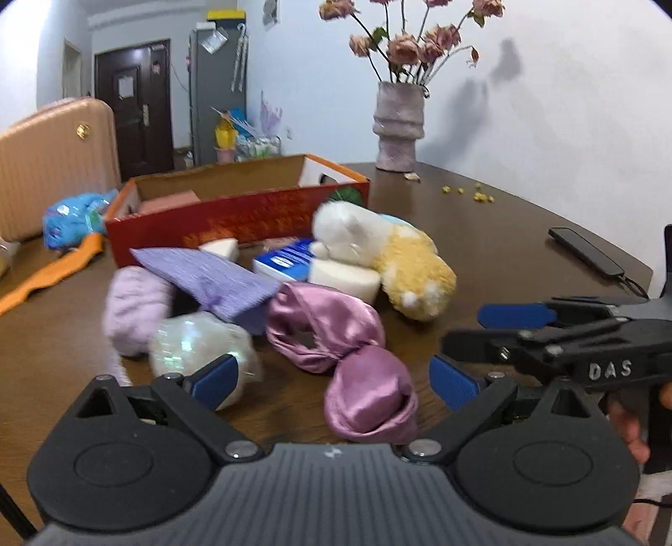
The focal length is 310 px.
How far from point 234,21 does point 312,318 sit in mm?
3360

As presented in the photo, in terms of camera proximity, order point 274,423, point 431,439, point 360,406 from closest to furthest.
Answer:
point 431,439
point 360,406
point 274,423

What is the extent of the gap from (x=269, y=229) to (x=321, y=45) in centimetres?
151.9

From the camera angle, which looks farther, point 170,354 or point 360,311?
point 360,311

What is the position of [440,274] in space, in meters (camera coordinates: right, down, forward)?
(0.083, -0.004, 0.237)

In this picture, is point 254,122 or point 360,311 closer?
point 360,311

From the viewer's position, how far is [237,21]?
2.17 m

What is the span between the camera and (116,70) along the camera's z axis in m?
2.84

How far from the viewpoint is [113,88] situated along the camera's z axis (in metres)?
2.95

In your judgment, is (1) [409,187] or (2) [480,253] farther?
(1) [409,187]

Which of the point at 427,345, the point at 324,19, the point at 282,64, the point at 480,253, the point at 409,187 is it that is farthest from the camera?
the point at 282,64

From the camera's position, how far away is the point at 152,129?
3583mm

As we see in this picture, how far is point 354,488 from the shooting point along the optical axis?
4.8cm

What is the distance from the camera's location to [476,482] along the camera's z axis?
1.79 inches

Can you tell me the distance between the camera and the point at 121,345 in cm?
19.3

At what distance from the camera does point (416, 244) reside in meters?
0.26

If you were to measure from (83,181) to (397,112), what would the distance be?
710 mm

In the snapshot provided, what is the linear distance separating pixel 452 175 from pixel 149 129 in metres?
4.48

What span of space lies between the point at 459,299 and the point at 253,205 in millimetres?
237

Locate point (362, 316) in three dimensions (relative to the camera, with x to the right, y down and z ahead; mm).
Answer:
(17, 22, 186)

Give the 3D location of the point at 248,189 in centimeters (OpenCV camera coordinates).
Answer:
(-15.4, -16.3, 53.2)

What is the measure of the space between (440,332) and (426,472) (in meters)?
0.21

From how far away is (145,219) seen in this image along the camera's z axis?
0.28 metres
